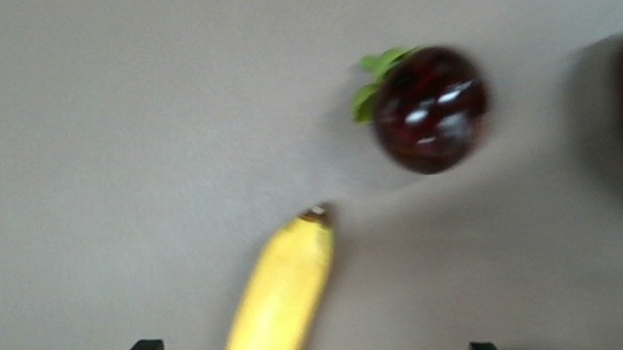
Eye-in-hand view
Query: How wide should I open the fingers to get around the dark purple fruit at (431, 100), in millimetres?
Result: My estimate is 58 mm.
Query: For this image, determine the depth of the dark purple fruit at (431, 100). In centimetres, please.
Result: Its depth is about 23.7 cm.
